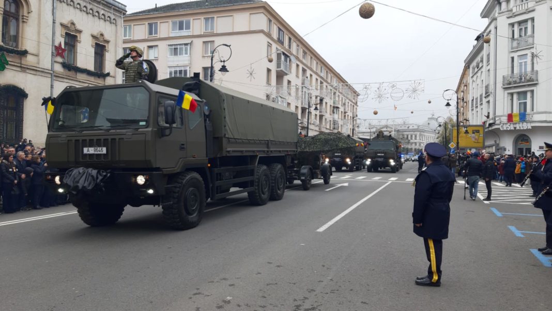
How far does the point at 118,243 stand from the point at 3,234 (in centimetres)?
252

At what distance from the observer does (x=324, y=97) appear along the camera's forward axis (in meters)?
59.0

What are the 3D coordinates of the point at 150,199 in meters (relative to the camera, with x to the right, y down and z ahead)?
(-2.30, 0.81, 7.79)

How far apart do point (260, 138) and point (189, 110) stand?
3822mm

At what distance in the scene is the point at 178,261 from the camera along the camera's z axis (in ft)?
19.6

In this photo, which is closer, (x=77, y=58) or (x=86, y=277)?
(x=86, y=277)

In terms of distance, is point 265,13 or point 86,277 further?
point 265,13

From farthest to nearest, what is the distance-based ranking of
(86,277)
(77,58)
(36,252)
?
(77,58)
(36,252)
(86,277)

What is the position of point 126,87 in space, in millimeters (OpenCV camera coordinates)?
(-2660, -1204, 7559)

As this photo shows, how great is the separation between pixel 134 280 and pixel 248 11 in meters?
40.4

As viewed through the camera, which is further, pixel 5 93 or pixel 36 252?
pixel 5 93

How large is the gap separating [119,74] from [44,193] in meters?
16.8

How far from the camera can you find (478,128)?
36.0m

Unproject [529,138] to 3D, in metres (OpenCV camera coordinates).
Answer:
(22.08, -1.44, 37.03)

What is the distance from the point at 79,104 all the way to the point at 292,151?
324 inches

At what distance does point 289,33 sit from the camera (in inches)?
1928

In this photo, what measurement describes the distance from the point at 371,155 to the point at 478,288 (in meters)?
28.4

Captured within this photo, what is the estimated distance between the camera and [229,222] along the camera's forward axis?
9.16 metres

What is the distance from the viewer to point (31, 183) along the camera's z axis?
38.0ft

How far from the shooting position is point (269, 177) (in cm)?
1258

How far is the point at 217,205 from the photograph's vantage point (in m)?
11.9

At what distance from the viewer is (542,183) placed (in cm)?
677

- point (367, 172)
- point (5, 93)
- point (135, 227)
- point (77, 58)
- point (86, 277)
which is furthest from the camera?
point (367, 172)
